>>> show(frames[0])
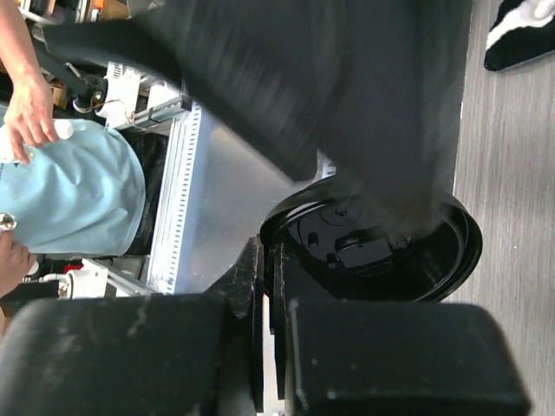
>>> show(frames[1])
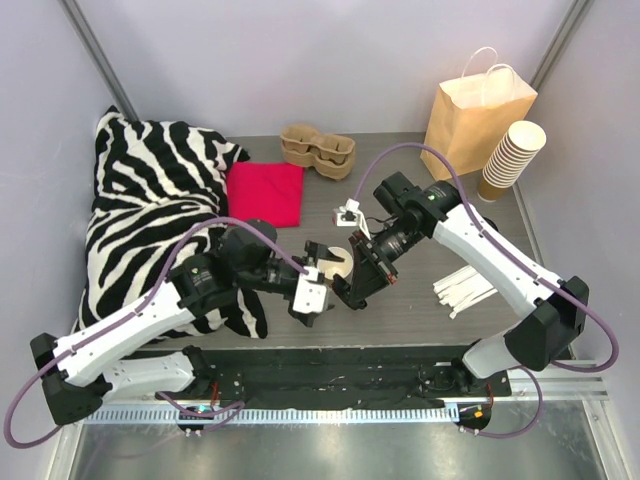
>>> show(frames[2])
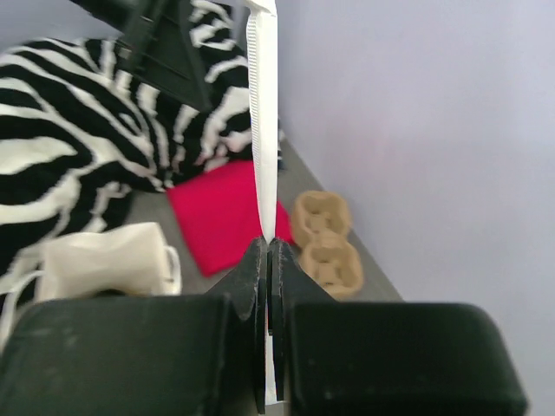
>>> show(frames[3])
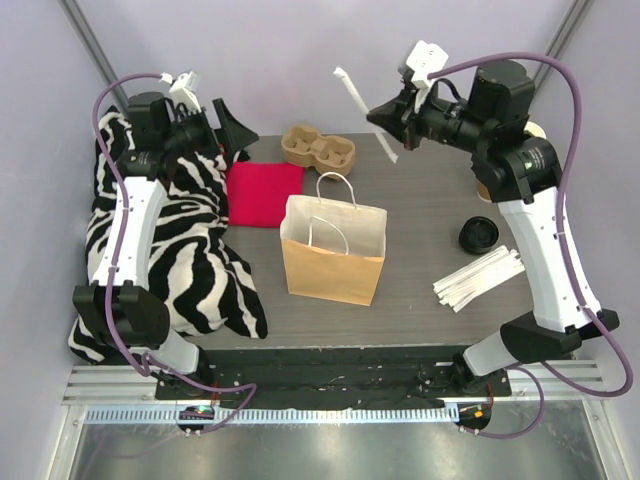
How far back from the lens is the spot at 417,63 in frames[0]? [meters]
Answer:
Its depth is about 0.069 m.
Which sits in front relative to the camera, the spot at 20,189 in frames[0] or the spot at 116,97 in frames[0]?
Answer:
That's the spot at 20,189 in frames[0].
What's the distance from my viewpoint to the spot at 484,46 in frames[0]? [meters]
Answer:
Approximately 0.343 m.
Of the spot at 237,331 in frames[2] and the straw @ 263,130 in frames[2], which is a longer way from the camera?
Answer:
My answer is the straw @ 263,130 in frames[2].
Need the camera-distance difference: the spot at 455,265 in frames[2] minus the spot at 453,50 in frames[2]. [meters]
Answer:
It's 0.111 m deeper.
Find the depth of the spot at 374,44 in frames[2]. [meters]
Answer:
0.597 m from the camera.
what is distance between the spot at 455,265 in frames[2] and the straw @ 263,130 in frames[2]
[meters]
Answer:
They're about 0.594 m apart.
